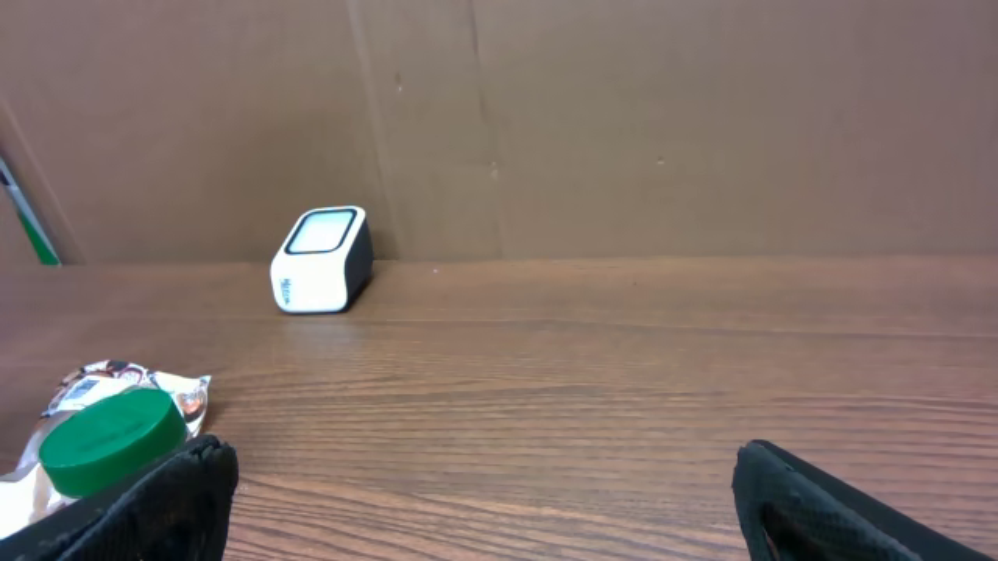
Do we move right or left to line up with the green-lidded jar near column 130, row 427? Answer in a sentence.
Horizontally, the green-lidded jar near column 130, row 427 is offset from the gripper to the left.
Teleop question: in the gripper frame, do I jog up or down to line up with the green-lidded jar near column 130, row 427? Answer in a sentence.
In the end effector's frame, the vertical direction toward the green-lidded jar near column 130, row 427 is down.
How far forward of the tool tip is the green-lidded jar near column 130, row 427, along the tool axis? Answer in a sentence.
The gripper's remaining advance to be level with the green-lidded jar near column 130, row 427 is 0.151 metres.
